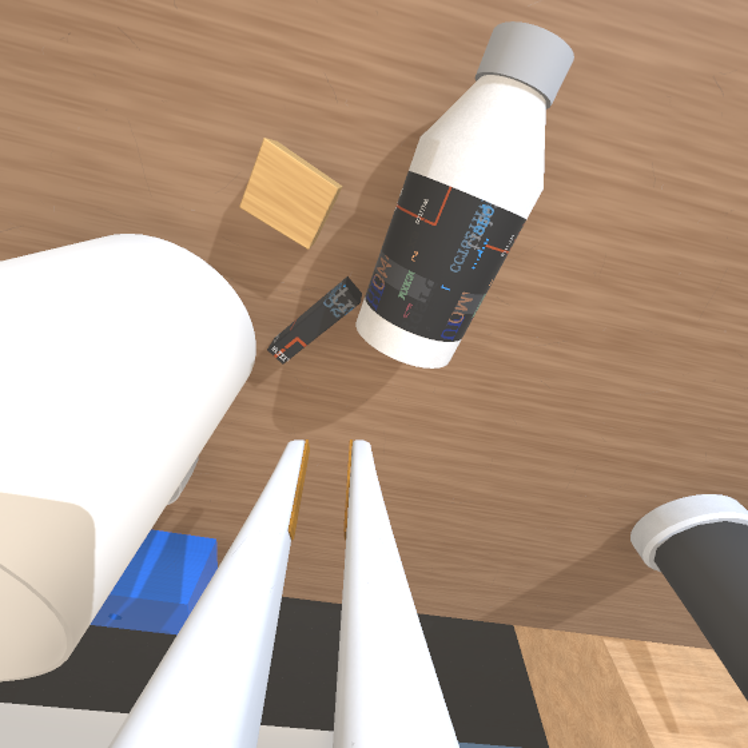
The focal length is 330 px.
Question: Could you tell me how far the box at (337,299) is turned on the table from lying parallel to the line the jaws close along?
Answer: approx. 40°

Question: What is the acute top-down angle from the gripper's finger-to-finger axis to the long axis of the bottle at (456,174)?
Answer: approx. 71°

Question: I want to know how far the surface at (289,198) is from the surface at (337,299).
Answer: approx. 5.1 cm

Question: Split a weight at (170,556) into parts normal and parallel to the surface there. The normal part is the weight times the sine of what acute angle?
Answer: approx. 0°

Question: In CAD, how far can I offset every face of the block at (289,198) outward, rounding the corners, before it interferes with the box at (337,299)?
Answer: approx. 2.4 cm

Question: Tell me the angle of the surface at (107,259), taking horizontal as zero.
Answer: approx. 90°

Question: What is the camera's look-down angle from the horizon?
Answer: approx. 58°

